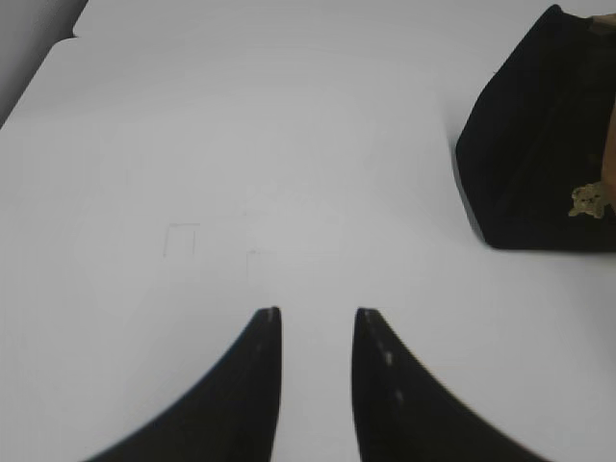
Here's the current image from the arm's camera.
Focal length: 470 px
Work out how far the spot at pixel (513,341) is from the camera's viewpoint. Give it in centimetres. The depth of the spot at pixel (513,341) is 28 centimetres.
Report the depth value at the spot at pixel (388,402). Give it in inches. Relative to the camera, the spot at pixel (388,402) sits at a depth of 3 inches.
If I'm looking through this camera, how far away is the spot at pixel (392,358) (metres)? Along the camera's viewing axis, the spot at pixel (392,358) is 0.09 metres out.
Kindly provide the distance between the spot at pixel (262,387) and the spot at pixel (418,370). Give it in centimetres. The spot at pixel (262,387) and the spot at pixel (418,370) are 3 centimetres apart.
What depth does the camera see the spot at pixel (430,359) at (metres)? The spot at pixel (430,359) has a depth from the camera of 0.27 metres.
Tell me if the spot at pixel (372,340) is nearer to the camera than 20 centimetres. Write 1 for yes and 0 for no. 1
